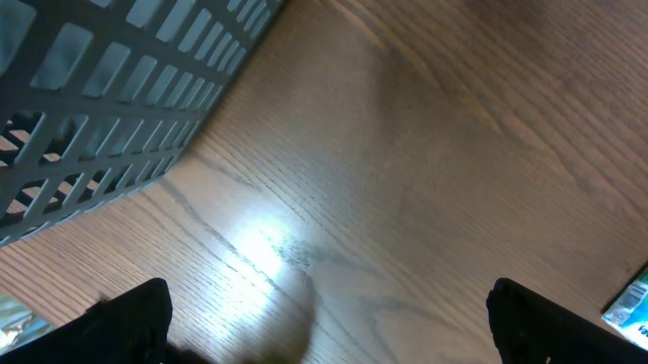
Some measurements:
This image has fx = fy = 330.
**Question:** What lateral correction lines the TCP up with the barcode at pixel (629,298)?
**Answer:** 28.5 cm to the right

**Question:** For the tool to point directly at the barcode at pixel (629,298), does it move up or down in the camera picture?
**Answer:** Down

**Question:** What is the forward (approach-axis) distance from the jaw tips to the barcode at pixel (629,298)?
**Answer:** 15.7 cm

